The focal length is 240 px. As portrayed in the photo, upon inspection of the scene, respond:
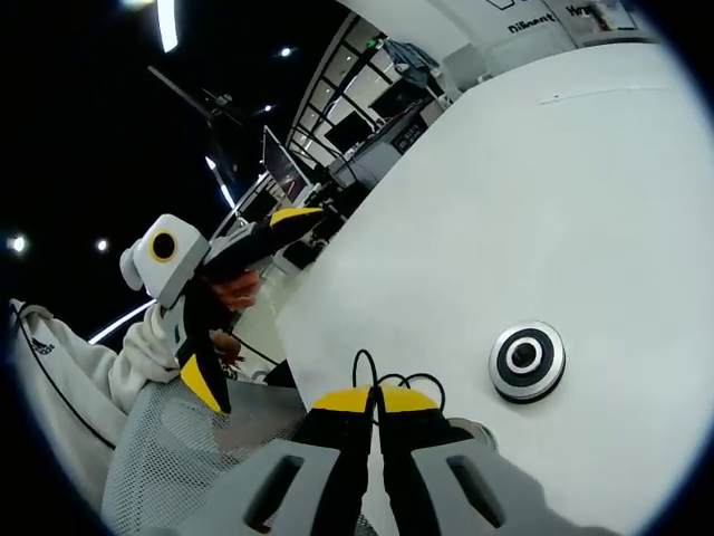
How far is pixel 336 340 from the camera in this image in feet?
0.90

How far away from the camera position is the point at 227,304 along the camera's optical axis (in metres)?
0.22

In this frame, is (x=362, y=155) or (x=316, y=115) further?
(x=316, y=115)

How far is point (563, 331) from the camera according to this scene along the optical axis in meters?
0.10

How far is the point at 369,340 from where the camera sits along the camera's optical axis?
22.9 centimetres

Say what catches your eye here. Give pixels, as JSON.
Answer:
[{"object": "ring", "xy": [508, 377]}]

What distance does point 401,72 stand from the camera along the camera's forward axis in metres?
1.65

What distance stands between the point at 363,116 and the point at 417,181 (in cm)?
402.1

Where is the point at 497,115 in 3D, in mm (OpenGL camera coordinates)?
(263, 325, -348)

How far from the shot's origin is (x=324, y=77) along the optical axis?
3011mm

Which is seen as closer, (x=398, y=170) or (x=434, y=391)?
(x=434, y=391)

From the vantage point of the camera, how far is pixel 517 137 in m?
0.25

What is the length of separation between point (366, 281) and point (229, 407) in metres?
0.23

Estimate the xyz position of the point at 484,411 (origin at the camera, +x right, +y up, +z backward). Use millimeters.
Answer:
(66, -77, -105)

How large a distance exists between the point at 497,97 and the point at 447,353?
658mm

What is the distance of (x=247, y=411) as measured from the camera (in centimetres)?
20.6

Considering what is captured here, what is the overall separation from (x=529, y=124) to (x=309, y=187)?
556 millimetres

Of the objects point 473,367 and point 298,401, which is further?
point 298,401
